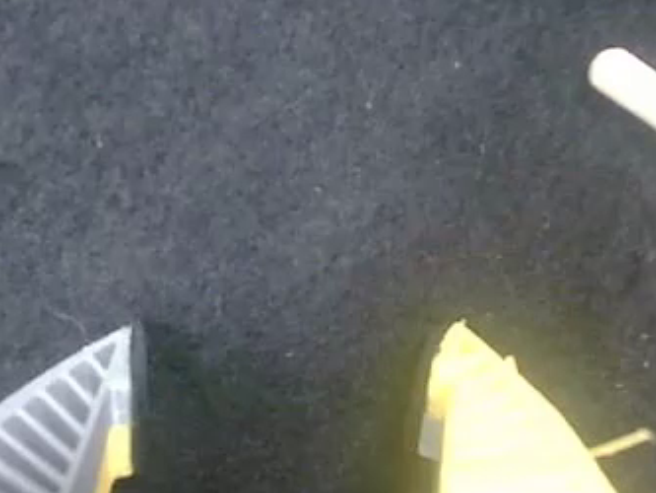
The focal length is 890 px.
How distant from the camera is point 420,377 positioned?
129 mm

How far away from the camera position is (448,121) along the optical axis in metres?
0.126

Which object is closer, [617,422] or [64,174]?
[64,174]

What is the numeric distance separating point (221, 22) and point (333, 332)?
0.046 meters

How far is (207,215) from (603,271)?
5.8 cm

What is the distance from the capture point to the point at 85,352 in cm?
11.7

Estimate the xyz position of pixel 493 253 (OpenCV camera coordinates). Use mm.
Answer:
(23, 1, 131)

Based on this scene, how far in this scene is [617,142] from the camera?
0.131m

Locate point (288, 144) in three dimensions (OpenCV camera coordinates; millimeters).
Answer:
(-5, -14, 123)

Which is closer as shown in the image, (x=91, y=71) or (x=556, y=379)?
(x=91, y=71)

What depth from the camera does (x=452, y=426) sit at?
0.104 m

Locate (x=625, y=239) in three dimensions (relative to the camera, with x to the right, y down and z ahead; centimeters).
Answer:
(4.2, -0.1, 13.5)

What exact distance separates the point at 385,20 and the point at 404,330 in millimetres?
44

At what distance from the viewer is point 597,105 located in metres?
0.130

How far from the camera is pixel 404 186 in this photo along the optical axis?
0.127 metres

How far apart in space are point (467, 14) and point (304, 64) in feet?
0.076

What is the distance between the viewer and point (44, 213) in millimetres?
119

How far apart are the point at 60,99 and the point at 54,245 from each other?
2.0cm

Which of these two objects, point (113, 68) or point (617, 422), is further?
point (617, 422)

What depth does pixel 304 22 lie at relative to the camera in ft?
0.394
